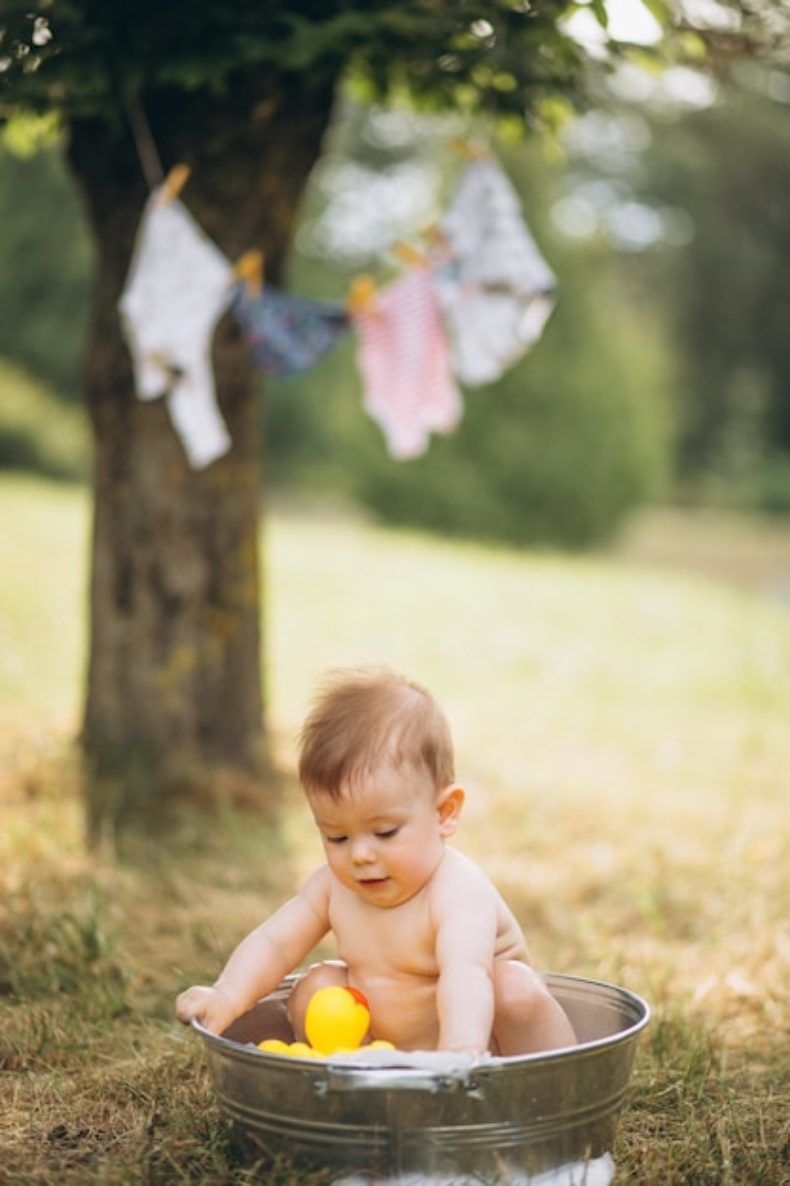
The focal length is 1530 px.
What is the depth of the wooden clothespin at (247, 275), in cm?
452.3
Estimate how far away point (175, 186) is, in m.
4.312
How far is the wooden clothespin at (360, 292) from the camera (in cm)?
506.6
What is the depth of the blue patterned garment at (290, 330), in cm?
467.6
